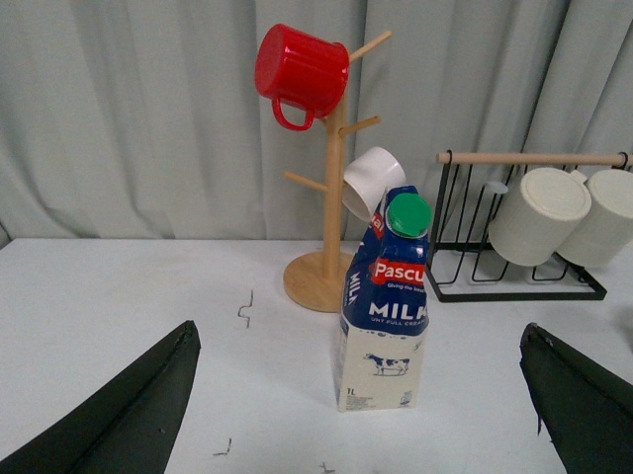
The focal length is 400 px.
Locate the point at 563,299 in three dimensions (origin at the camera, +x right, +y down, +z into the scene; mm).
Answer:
(330, 76, 523)

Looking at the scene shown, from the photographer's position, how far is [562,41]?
46.5 centimetres

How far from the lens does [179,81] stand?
0.473 m

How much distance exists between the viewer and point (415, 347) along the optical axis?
1.034ft

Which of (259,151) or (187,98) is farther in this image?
(259,151)

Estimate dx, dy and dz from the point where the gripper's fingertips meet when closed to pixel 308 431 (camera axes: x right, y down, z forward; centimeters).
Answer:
(-1.6, 14.9, 25.3)

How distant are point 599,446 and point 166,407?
0.087m

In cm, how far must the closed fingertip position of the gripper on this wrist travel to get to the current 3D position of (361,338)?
21.7

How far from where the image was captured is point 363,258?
1.085ft

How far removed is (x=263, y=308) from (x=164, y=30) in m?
0.343

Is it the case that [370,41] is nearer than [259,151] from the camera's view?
Yes

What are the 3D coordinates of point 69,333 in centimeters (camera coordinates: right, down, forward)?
(-28.6, 10.5, 45.4)

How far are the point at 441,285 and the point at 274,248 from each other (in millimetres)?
254

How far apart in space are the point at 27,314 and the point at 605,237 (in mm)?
693

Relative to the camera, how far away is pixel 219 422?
360 mm

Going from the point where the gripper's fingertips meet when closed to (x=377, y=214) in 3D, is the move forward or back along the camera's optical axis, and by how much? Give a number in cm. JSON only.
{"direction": "forward", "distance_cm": 22.4}

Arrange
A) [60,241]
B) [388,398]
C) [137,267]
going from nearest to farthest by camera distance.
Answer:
[388,398], [137,267], [60,241]

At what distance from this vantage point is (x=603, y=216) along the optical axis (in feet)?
1.413

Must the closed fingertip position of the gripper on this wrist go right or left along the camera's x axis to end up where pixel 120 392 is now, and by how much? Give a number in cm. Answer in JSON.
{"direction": "left", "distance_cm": 4.5}

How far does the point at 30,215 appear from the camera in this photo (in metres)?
0.594

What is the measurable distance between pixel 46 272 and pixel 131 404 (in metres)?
0.596

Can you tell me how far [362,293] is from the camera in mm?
295

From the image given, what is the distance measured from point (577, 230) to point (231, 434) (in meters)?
0.436

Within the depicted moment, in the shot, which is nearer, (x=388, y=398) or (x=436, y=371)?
(x=388, y=398)

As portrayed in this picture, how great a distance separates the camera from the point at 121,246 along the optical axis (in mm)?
611

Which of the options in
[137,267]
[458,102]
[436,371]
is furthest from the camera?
[137,267]

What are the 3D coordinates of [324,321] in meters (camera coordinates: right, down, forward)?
(0.010, 0.095, 0.478)
